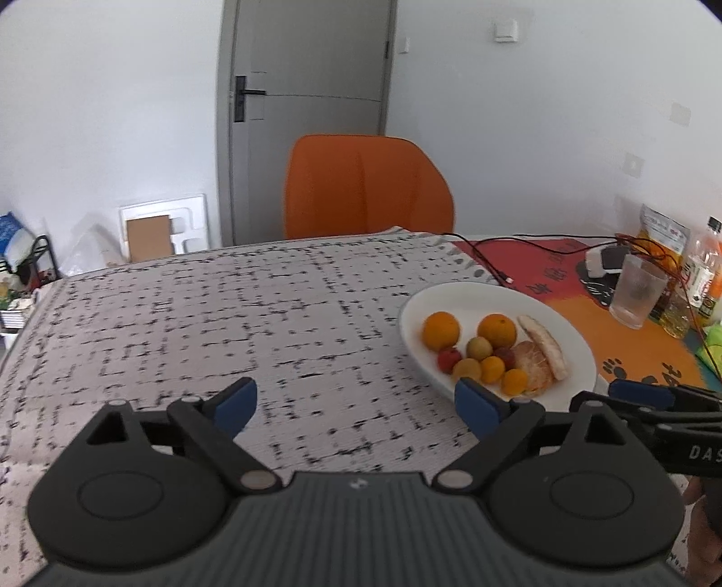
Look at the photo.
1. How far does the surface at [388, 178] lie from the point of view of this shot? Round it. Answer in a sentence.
Seen from the camera, the surface at [388, 178] lies at a depth of 85cm.
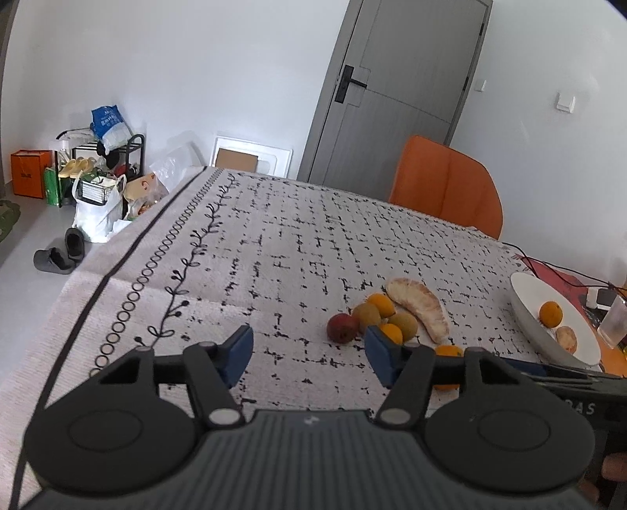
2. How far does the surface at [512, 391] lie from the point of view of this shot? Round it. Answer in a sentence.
Seen from the camera, the surface at [512, 391] lies at a depth of 6cm.
